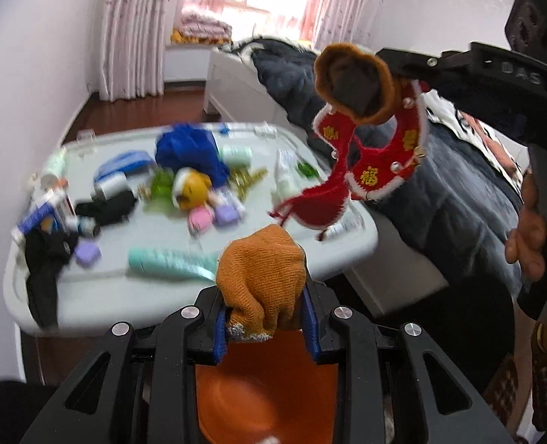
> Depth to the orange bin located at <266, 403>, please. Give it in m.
0.396 m
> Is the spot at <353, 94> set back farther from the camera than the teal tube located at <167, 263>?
No
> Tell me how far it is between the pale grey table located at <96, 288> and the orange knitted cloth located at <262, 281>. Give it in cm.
25.0 cm
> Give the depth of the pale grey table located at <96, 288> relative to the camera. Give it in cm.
21.5 cm
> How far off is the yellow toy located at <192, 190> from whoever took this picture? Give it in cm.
31.4 cm
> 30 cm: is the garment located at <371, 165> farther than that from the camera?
No
